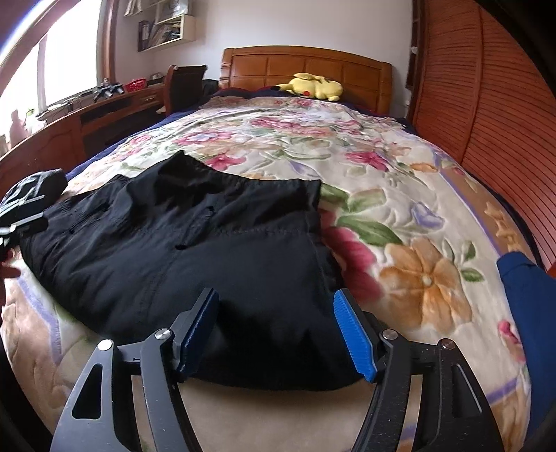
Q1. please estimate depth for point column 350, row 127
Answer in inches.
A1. 33.1 inches

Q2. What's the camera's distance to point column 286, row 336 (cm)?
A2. 12.0 centimetres

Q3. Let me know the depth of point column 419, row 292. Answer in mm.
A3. 202 millimetres

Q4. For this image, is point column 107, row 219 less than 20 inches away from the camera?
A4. Yes

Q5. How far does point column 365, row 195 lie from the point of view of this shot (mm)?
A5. 359 millimetres

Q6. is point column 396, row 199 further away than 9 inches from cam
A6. Yes

